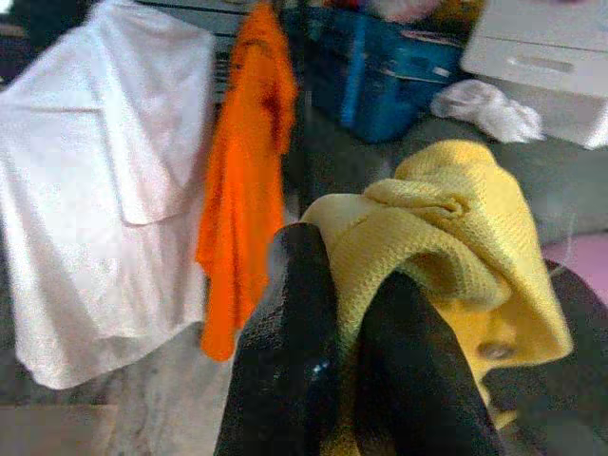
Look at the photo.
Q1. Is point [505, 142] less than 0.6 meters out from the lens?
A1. no

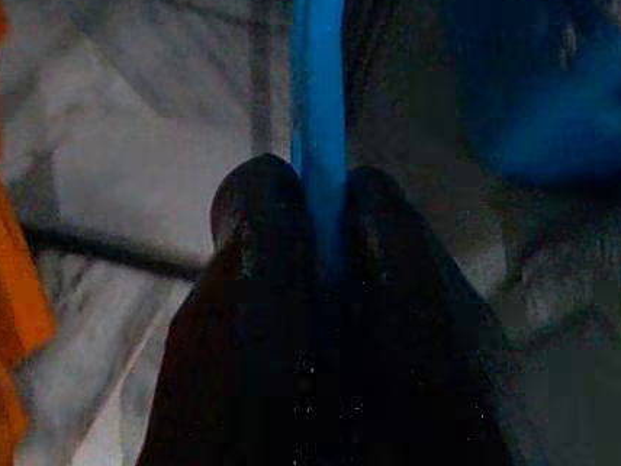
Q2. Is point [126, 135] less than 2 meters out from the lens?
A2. yes

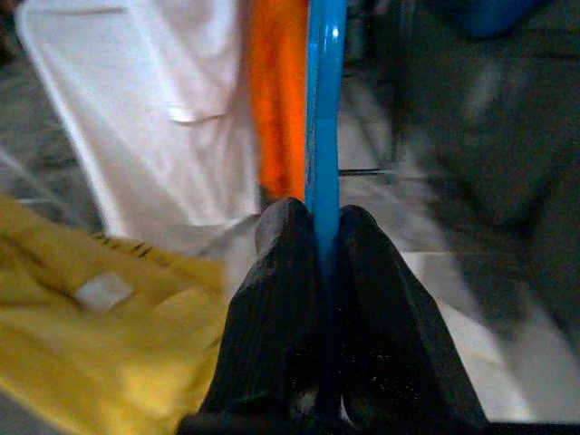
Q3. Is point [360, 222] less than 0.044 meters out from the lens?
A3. no

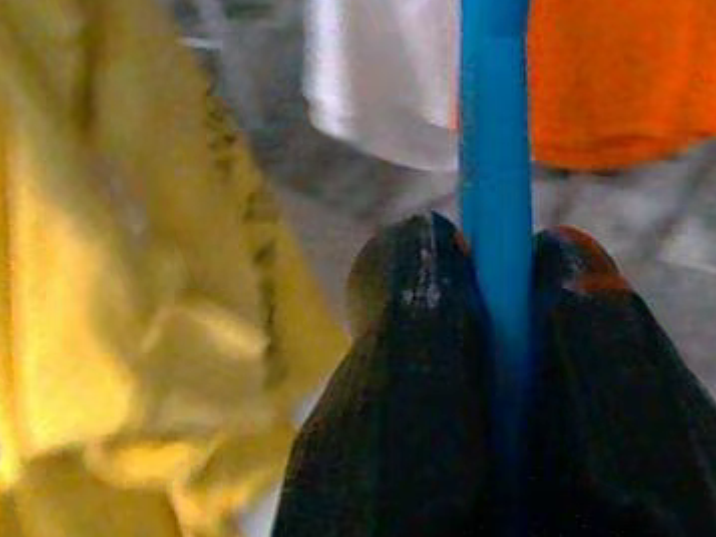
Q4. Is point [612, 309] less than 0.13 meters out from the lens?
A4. yes

